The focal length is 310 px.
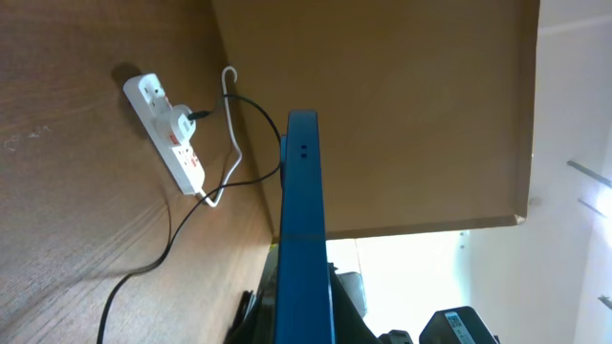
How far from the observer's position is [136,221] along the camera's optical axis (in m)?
0.416

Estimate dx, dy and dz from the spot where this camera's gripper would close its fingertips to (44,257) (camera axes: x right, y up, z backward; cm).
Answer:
(-24.5, -4.6, -19.3)

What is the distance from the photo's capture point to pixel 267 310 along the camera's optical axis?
2.67 inches

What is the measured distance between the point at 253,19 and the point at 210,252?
59.9 cm

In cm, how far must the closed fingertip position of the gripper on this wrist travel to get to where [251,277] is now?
75.4

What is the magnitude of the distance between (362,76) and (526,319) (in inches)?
141.68

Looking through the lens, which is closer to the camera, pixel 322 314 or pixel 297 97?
pixel 322 314

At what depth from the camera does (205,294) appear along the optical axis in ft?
1.834

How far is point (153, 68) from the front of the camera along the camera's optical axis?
506 mm

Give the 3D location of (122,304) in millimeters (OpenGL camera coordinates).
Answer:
(-222, -159, -371)

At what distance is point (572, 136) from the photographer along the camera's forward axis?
2.282 m

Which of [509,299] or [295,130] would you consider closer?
[295,130]

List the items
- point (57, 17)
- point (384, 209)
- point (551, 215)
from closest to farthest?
point (57, 17) → point (384, 209) → point (551, 215)

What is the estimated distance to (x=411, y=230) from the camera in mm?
1005

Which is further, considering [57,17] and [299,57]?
[299,57]

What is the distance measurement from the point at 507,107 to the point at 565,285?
3115 millimetres

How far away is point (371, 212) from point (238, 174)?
44.6 centimetres

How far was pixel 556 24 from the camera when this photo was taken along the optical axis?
1915mm

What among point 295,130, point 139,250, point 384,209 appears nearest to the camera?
point 295,130

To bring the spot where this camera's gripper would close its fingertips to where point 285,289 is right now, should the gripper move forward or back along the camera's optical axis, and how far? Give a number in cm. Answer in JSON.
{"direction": "back", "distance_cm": 2.1}

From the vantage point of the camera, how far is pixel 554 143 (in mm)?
2332

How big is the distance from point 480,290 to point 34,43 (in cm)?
368.6

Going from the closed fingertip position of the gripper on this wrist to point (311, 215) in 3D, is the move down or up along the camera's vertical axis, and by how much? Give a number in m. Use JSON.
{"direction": "up", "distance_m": 0.021}

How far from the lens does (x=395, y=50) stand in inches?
31.60

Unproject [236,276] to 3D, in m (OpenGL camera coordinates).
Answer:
(-0.159, -0.237, -0.705)

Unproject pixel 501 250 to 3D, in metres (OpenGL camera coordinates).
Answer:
(1.824, -0.735, -2.885)

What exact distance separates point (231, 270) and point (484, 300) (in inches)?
131.40
